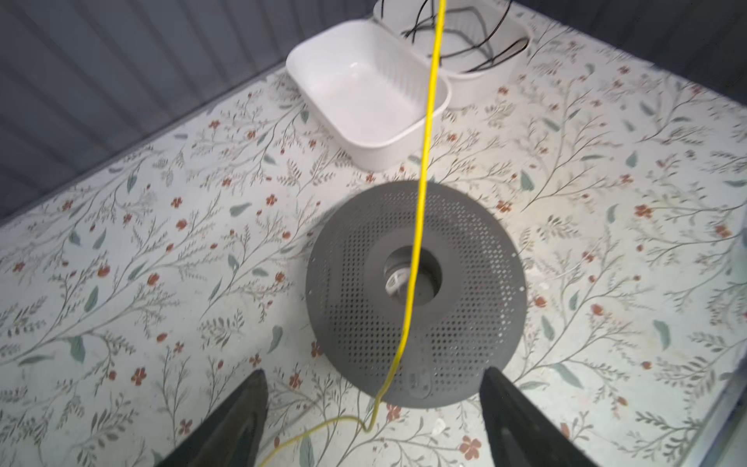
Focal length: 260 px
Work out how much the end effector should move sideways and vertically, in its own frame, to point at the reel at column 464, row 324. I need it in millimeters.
79 millimeters right / 76 millimeters down
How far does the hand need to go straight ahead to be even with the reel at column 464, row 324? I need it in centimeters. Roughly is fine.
10 centimeters
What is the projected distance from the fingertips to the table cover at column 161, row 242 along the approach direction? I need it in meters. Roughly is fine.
0.25 meters
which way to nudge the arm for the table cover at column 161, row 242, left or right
left
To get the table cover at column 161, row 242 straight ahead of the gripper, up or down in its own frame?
down
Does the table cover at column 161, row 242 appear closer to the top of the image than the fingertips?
yes
